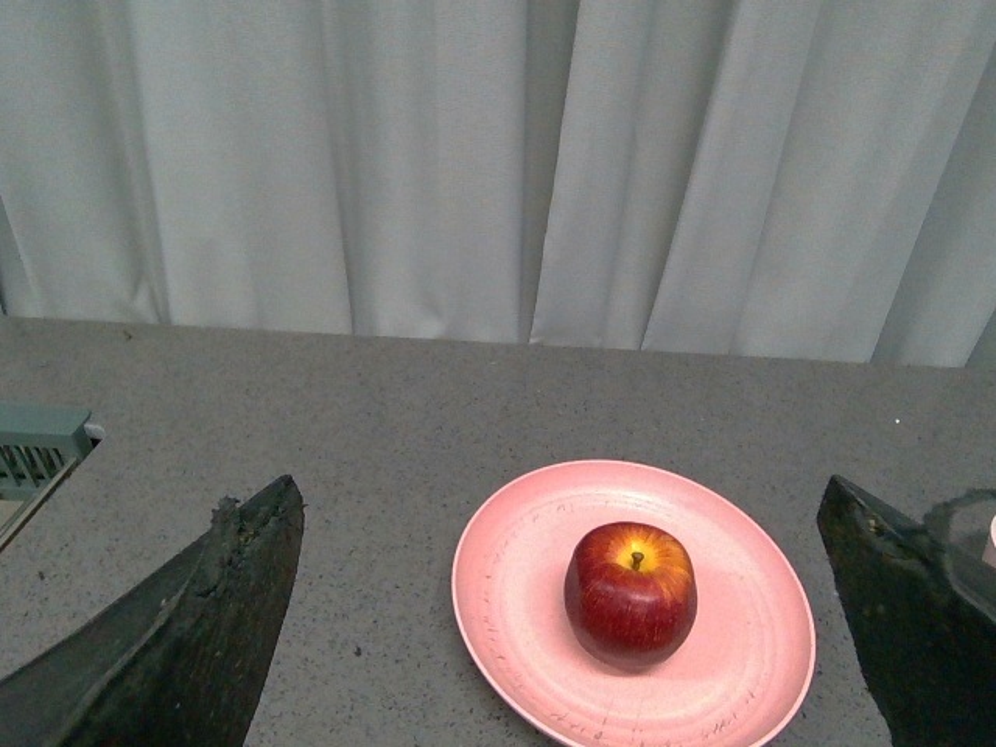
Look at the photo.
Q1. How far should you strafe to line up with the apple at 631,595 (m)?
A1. Right 0.063m

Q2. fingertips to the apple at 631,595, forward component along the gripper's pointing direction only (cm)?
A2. 15.4cm

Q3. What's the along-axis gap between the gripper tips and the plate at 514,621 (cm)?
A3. 18.8cm

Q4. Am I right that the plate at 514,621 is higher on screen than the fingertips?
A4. No

